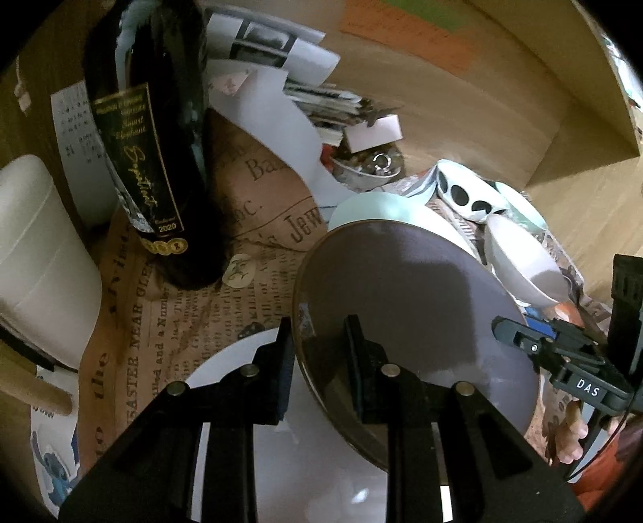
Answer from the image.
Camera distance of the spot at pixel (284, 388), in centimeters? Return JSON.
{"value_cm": 7.8}
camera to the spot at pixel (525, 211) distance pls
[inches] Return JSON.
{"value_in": 15.2}
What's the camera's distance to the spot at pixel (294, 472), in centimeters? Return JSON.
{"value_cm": 11.0}
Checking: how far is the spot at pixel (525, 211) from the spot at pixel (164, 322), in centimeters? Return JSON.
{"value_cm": 62.2}
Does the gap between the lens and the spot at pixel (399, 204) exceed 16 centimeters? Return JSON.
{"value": true}
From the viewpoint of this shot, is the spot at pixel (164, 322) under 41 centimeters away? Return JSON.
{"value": true}
